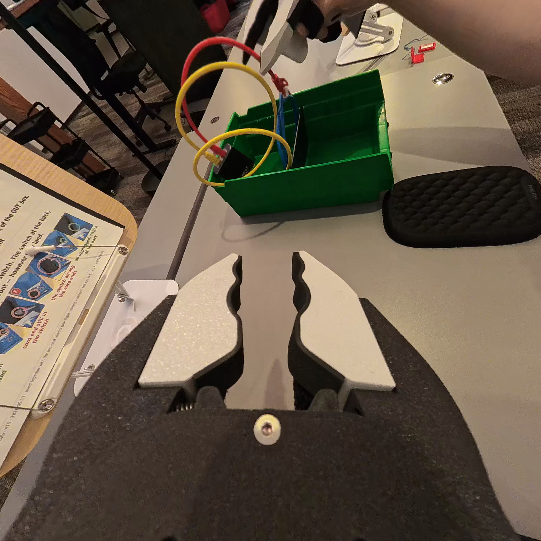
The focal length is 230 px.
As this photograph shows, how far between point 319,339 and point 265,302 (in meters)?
0.294

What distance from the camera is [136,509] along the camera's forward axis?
1.53 inches

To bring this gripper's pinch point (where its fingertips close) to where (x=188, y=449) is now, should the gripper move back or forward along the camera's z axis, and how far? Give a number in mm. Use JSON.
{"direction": "back", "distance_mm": 98}

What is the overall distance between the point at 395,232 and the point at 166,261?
437 mm

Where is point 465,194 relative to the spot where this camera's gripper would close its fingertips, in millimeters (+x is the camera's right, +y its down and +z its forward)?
(277, -98, 177)

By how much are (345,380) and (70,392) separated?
55.4 cm

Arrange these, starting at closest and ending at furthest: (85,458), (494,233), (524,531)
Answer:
(85,458) < (524,531) < (494,233)

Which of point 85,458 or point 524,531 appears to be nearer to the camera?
point 85,458

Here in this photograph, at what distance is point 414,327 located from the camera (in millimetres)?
284

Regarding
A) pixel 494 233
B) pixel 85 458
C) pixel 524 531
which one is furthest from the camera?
pixel 494 233

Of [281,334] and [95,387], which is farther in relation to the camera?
[281,334]

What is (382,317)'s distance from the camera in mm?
84

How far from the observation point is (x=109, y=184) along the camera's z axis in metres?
2.201

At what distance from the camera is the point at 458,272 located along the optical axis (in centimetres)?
29.6

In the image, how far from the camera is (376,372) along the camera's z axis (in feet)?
0.215

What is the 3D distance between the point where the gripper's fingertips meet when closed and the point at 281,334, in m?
0.218

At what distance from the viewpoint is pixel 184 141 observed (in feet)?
2.355

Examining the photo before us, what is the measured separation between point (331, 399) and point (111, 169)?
2.892m

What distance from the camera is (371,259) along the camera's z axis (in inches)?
13.50

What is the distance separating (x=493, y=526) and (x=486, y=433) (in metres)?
0.276

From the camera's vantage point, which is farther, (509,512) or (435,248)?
(435,248)

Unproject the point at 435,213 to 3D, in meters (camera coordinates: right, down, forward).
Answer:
(0.234, -0.080, 0.322)

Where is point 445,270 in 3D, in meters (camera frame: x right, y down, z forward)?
(0.233, 0.001, 0.302)

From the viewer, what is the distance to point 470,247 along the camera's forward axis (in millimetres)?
305

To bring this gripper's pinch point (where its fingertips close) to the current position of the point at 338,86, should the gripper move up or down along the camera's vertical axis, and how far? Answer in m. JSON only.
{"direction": "up", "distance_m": 0.323}

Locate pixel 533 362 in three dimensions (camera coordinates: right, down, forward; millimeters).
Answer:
(272, 95, 235)

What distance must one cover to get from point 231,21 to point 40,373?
17.267 feet
